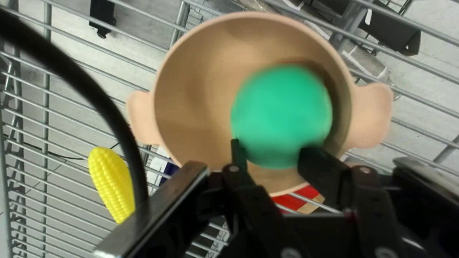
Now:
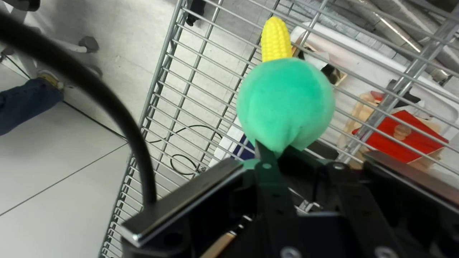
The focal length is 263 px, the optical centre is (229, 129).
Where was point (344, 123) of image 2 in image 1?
hidden
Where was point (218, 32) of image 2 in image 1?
[135, 43]
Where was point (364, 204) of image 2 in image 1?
on the gripper
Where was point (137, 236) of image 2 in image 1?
on the gripper
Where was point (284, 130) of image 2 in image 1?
moved
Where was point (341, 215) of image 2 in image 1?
on the gripper
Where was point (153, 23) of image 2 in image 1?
[62, 35]
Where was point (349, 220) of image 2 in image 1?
on the gripper
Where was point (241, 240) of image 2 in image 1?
on the gripper
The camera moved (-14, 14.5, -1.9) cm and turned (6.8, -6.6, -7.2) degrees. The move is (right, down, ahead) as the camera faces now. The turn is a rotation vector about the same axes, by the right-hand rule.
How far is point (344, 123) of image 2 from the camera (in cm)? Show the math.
Same point in image 1: hidden, so can't triangulate
Depth ~ 68.3 cm
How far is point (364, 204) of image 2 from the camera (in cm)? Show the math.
Same point in image 1: it moves with the camera, so can't triangulate
Depth ~ 9.0 cm
